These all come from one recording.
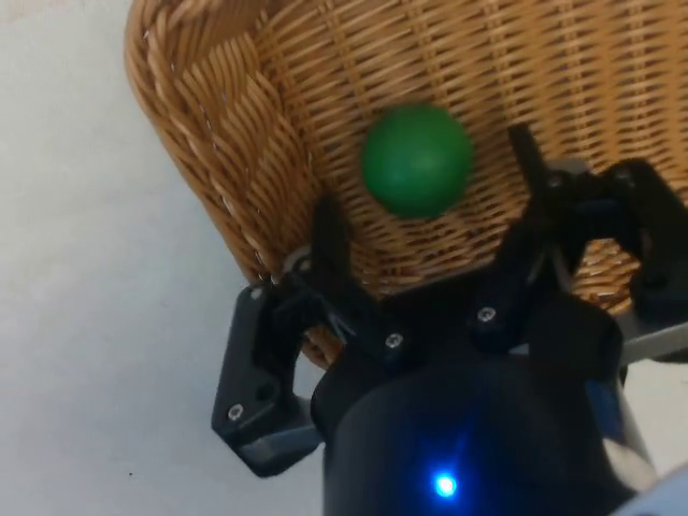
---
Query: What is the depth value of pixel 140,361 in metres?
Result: 0.369 m
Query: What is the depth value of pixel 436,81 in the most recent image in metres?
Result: 0.248 m
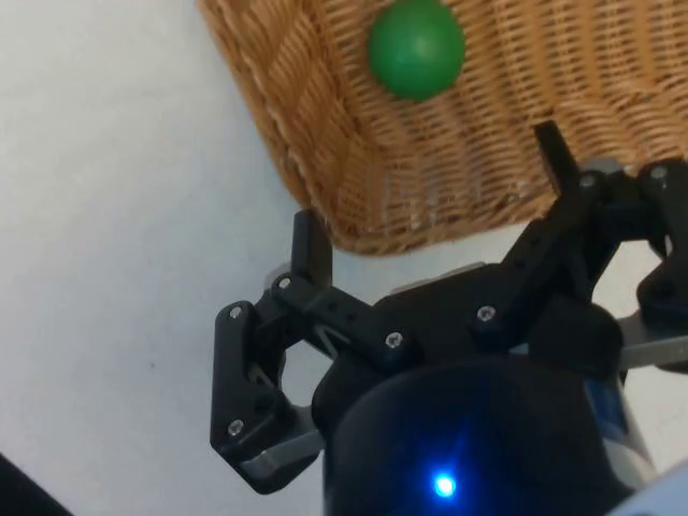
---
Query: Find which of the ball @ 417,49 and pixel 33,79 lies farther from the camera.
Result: Pixel 33,79
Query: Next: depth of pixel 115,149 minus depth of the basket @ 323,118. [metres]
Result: 0.059 m
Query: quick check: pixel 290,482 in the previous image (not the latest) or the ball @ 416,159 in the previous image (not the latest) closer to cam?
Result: The ball @ 416,159 in the previous image (not the latest)
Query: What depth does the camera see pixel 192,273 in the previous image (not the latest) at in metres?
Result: 0.329 m
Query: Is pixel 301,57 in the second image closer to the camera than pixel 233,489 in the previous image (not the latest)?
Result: Yes
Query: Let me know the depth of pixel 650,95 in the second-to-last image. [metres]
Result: 0.258 m
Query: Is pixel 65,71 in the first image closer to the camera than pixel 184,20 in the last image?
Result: Yes
